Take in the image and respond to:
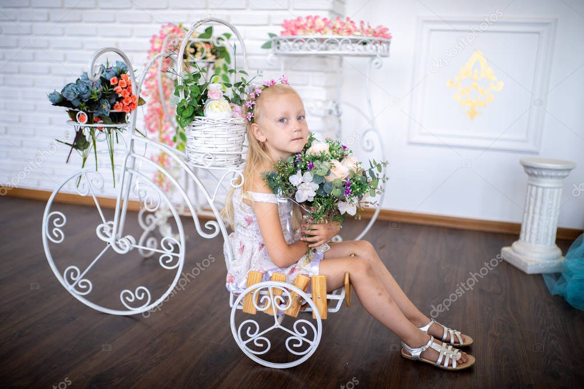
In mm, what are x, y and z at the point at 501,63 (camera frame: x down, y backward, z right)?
(-819, -3086, 1309)

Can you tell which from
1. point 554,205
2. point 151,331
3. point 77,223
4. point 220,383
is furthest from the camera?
point 77,223

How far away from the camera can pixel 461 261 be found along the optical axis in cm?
271

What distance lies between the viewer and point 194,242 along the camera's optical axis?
2898mm

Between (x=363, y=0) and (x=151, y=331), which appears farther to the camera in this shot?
(x=363, y=0)

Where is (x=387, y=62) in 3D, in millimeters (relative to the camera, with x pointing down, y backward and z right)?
(-876, -3271, 635)

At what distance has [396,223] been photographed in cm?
337

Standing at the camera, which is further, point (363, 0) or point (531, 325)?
point (363, 0)

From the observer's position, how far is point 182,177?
3.26 meters

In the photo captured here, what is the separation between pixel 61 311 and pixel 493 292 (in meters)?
1.94

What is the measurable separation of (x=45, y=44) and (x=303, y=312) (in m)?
2.71

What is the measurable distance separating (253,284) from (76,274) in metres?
1.26

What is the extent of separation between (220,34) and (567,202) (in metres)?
2.41

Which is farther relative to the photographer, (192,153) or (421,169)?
(421,169)

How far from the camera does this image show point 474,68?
10.3 ft

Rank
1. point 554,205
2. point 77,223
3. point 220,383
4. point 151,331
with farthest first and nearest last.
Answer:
1. point 77,223
2. point 554,205
3. point 151,331
4. point 220,383

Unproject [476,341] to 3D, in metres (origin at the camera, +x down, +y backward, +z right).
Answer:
(0.57, -1.91, 0.71)

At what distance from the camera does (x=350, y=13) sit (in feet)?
10.8

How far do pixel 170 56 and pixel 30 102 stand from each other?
2064mm

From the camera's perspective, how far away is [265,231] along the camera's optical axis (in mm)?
1666

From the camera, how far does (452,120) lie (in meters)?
3.23

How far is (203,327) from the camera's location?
6.50ft

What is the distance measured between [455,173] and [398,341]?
170 cm
